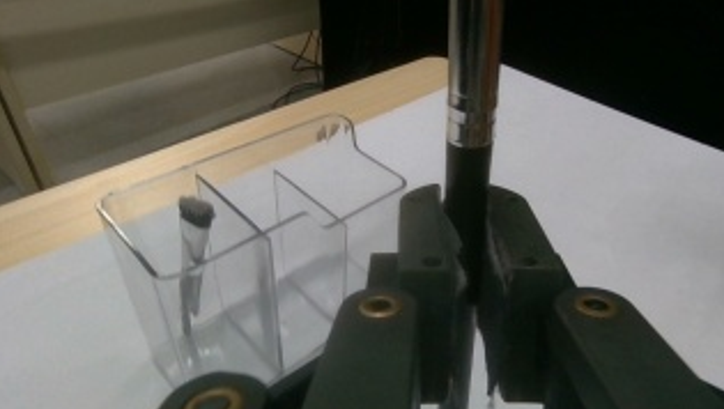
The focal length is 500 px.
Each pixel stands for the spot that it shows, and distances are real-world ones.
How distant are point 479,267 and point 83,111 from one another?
71.36 inches

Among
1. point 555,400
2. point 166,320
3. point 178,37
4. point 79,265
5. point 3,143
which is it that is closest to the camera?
point 555,400

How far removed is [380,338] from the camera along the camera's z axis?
6.3 cm

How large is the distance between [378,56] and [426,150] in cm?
118.1

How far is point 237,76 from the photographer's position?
6.436 feet

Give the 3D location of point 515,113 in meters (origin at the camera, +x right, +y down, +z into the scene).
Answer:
(0.162, -0.095, 0.508)

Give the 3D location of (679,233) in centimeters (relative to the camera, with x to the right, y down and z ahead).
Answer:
(24.7, 2.3, 36.5)

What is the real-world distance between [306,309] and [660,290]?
0.238m

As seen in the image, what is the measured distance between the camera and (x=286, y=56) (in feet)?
6.926

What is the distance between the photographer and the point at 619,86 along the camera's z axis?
38.80 inches

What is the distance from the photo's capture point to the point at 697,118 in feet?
2.886

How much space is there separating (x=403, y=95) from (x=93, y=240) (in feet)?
1.177

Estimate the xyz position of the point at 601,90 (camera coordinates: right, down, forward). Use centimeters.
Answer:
(51.6, -24.6, 102.3)

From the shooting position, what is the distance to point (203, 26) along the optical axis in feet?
5.132

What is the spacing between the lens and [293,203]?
267mm

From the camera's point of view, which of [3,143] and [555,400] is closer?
[555,400]

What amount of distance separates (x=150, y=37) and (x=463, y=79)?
62.26 inches

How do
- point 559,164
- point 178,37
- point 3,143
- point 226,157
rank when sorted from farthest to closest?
point 178,37 > point 3,143 > point 559,164 > point 226,157

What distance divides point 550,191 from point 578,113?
0.164 m

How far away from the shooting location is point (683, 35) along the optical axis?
0.848m

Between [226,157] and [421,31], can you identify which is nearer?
[226,157]

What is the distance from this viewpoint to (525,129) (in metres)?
0.482
